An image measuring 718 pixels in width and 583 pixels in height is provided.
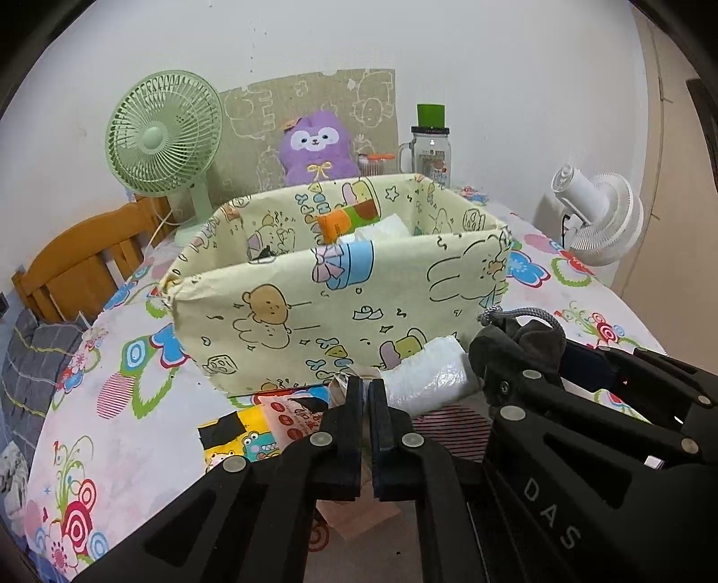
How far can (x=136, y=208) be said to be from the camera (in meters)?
0.463

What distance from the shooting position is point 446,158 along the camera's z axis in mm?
444

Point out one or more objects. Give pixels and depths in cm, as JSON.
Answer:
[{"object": "fabric storage box", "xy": [341, 310], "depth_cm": 13.9}, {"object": "white plastic-wrapped roll", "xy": [426, 381], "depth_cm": 13.7}, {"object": "cartoon-printed packets", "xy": [278, 417], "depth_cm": 13.8}]

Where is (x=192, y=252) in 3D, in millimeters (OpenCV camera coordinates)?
(-111, -40, 153)

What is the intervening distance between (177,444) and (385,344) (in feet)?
0.538

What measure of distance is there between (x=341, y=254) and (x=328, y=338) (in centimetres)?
5.0

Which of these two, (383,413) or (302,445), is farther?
(383,413)

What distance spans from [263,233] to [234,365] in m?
0.150

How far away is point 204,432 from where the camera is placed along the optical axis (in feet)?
0.433

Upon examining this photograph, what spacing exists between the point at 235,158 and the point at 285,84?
20.1 centimetres

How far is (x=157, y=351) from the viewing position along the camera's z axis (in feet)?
0.722

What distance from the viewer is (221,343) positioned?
5.58 inches

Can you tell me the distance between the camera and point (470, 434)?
148mm

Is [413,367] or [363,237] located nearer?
[413,367]

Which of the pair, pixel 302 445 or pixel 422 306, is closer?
pixel 302 445

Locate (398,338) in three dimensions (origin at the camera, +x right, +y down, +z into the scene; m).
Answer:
(0.021, 0.015, 0.160)

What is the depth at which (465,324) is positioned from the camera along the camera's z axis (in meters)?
0.166

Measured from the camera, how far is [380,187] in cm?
24.6
